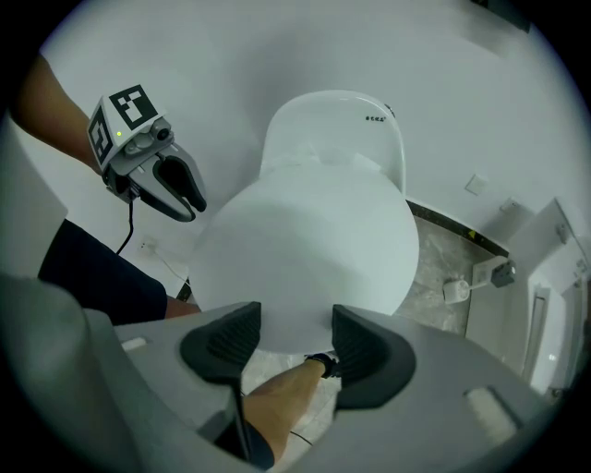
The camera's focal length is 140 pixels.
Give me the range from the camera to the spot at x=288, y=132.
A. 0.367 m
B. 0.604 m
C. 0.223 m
A
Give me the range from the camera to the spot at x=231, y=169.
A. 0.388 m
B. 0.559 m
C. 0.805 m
C
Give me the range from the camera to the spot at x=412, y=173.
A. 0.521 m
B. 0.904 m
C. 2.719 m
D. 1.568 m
A
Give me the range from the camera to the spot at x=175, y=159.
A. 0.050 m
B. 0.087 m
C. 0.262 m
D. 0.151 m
D
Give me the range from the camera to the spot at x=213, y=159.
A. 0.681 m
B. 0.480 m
A
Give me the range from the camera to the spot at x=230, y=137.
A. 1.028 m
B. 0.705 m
B
